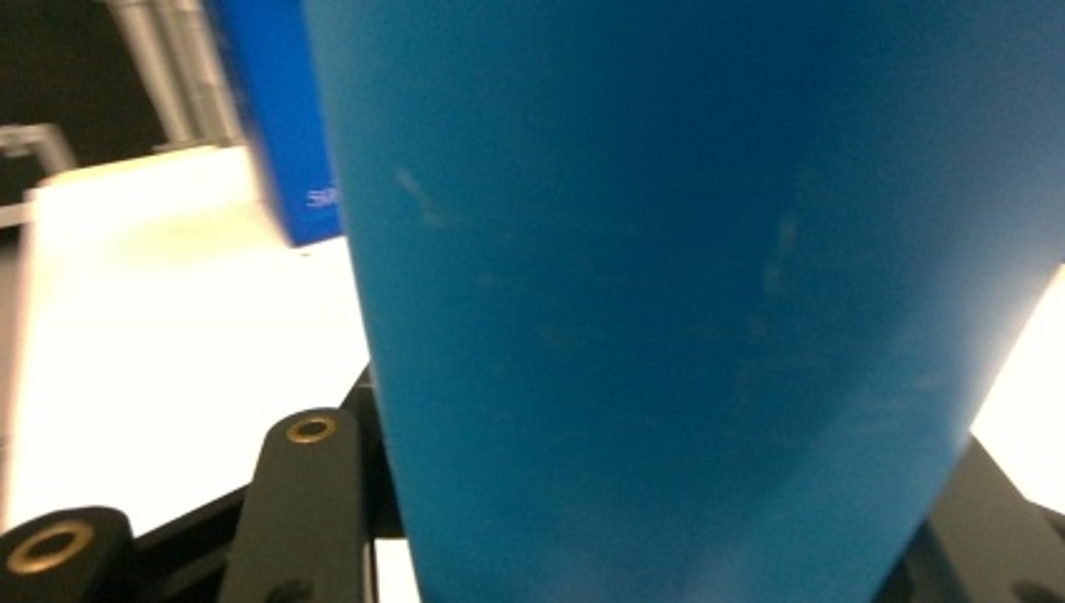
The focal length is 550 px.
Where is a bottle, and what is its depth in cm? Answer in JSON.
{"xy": [679, 290], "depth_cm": 4.6}
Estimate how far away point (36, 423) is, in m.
0.23
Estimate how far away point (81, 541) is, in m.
0.06
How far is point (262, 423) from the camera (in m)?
0.23
